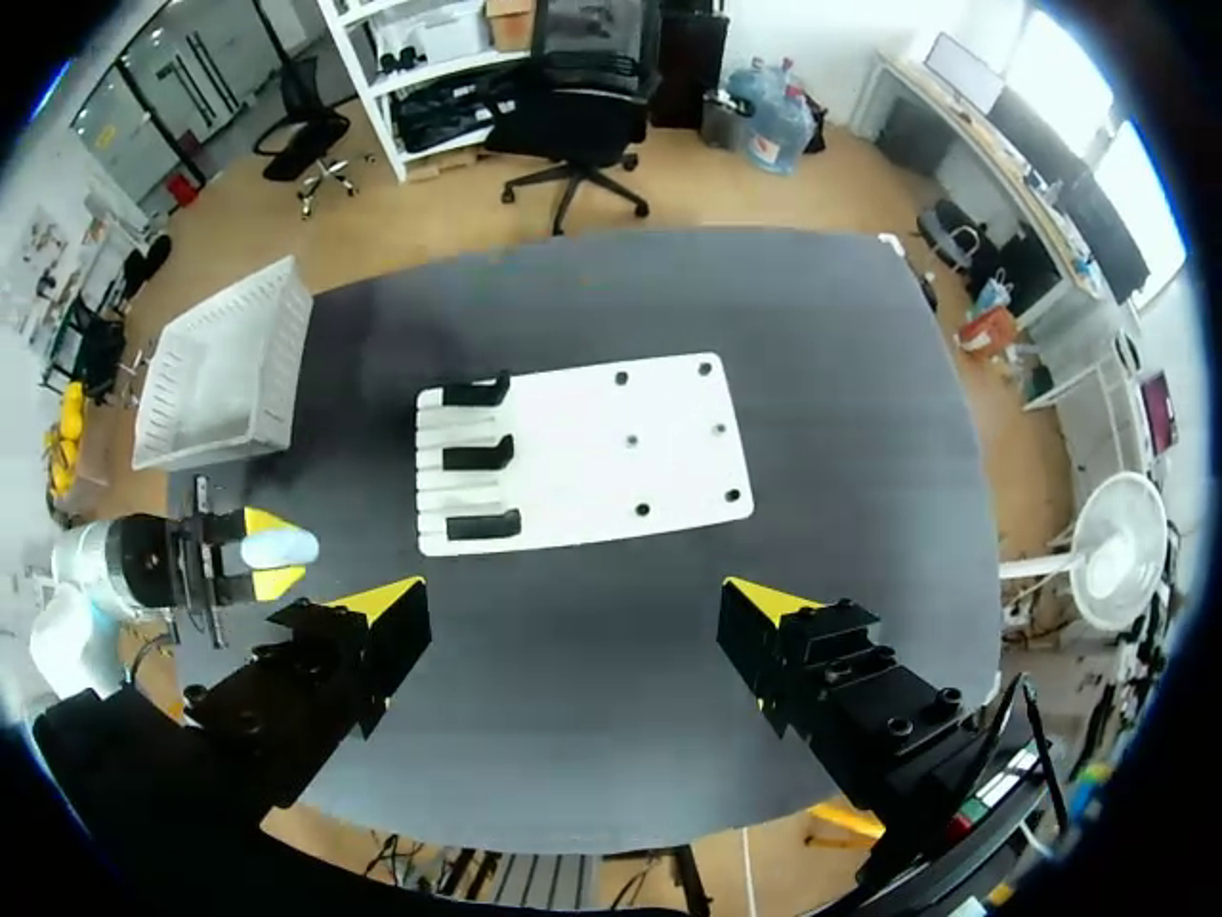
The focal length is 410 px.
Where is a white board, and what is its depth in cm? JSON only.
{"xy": [625, 447], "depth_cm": 35.3}
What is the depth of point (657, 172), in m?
1.460
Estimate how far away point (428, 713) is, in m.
0.296
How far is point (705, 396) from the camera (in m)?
0.363
